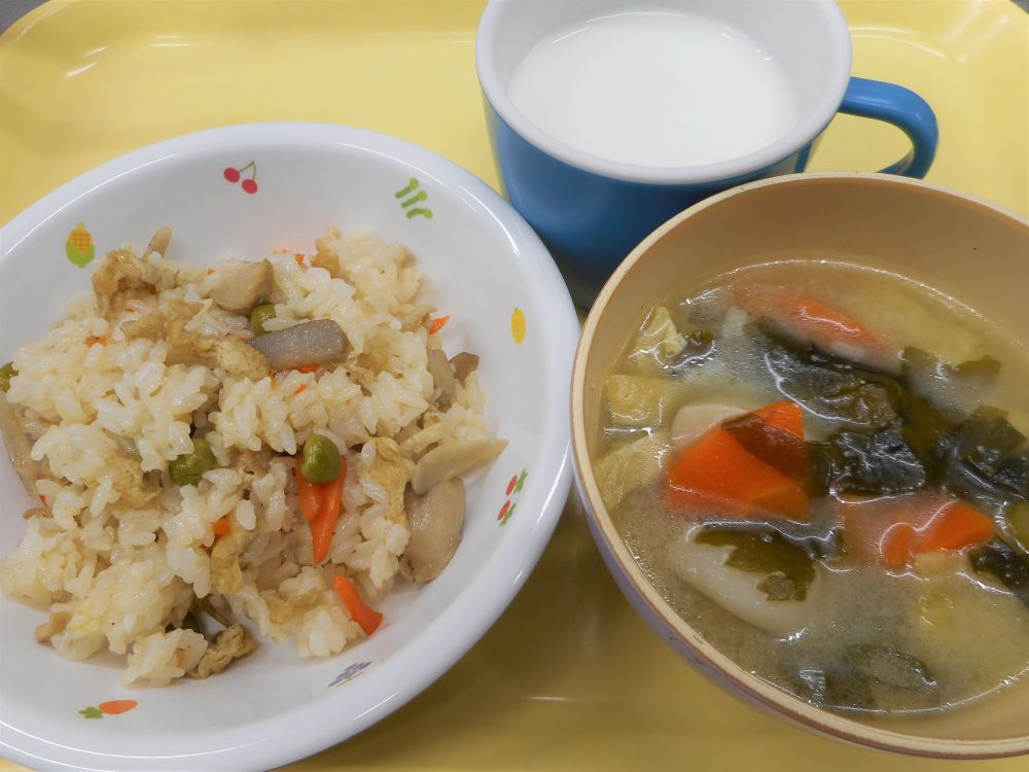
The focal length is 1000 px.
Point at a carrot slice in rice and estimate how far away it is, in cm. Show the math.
Location: (327, 515)
Edges: (315, 564), (343, 456)
Span in the image = sqrt((343 - 315)^2 + (564 - 456)^2) = 112 px
True span: about 2.4 cm
Depth = focal length * true span / span in the image = 1000 * 2.4 / 112 = 21.4 cm
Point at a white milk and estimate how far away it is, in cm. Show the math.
Location: (657, 89)
Edges: (512, 78), (794, 99)
Span in the image = sqrt((794 - 512)^2 + (99 - 78)^2) = 283 px
True span: about 6.8 cm
Depth = focal length * true span / span in the image = 1000 * 6.8 / 283 = 24.0 cm
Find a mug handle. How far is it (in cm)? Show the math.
Location: (899, 117)
Edges: (856, 77), (932, 158)
Span in the image = sqrt((932 - 856)^2 + (158 - 77)^2) = 111 px
True span: about 2.4 cm
Depth = focal length * true span / span in the image = 1000 * 2.4 / 111 = 21.6 cm
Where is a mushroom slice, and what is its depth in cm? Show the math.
Location: (432, 529)
Edges: (417, 581), (450, 478)
Span in the image = sqrt((450 - 417)^2 + (581 - 478)^2) = 108 px
True span: about 2.3 cm
Depth = focal length * true span / span in the image = 1000 * 2.3 / 108 = 21.3 cm
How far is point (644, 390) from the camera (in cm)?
19.6
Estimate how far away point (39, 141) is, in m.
0.287
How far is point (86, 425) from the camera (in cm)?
21.9
